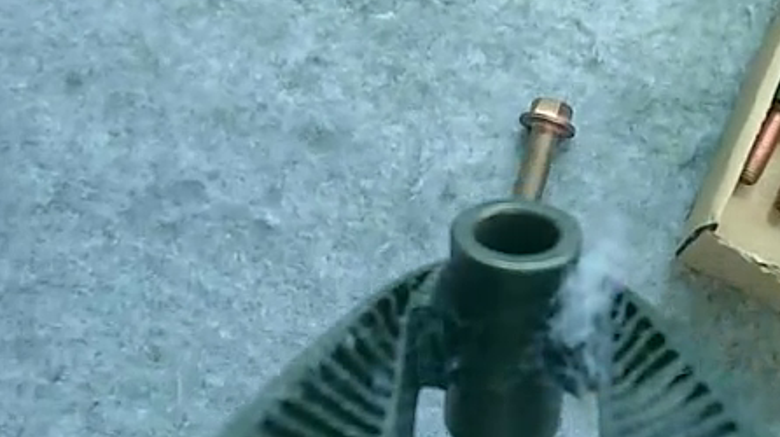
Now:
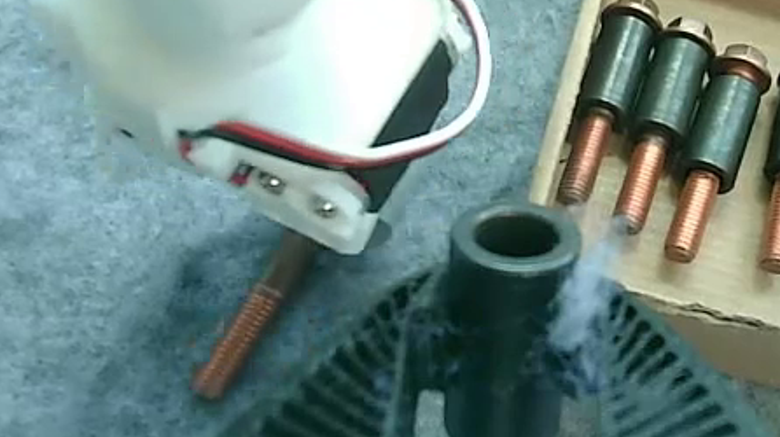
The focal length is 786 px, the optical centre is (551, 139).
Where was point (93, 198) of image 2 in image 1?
[382, 120]
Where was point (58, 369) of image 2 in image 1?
[355, 245]
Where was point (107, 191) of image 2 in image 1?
[391, 116]
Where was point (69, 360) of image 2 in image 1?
[362, 240]
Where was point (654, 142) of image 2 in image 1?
out of view
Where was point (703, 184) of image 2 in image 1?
out of view
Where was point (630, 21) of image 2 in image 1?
out of view
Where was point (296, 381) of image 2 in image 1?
on the gripper
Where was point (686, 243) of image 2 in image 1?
out of view
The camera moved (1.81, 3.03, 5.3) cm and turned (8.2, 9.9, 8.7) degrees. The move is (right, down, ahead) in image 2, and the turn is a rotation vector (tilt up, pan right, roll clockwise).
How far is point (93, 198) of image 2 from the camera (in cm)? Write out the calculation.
Same point in image 1: (382, 120)
Lens distortion: small
Without the rotation = (382, 120) rotated by (-8.2, -9.9, -8.7) degrees = (239, 273)
Disparity in x = 239 − 93 = 146 px
Pixels from centre = 239 − 551 = -312 px
Depth = (focal length × move right − pixels from centre × move ahead) / disparity = (786 × 1.81 − (-312) × 5.3) / 146 = (1422.66 − (-1653.6)) / 146 = 3076.26 / 146 = 21.1 cm
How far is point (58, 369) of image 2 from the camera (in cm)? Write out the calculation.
Same point in image 1: (355, 245)
Lens distortion: small
Without the rotation = (355, 245) rotated by (-8.2, -9.9, -8.7) degrees = (223, 415)
Disparity in x = 223 − 58 = 165 px
Pixels from centre = 223 − 551 = -328 px
Depth = (focal length × move right − pixels from centre × move ahead) / disparity = (786 × 1.81 − (-328) × 5.3) / 165 = (1422.66 − (-1738.4)) / 165 = 3161.06 / 165 = 19.2 cm
